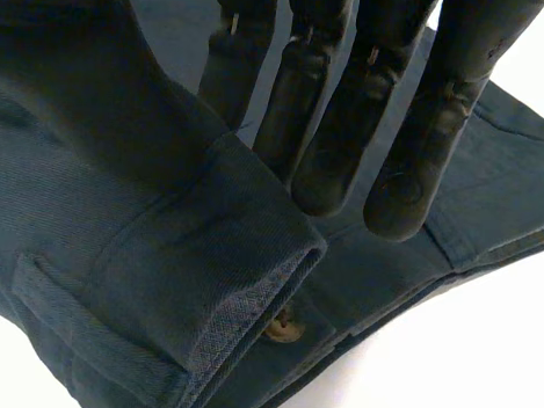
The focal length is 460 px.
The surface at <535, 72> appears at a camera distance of 51.2cm.
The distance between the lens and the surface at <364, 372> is 31.6cm.
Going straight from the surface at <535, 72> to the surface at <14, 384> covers 57.0cm.
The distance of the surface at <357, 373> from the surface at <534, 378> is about 13.4cm.
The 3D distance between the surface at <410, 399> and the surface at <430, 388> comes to 1.8cm.
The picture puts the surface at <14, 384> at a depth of 28.3cm.
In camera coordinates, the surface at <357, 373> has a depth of 31.5cm.
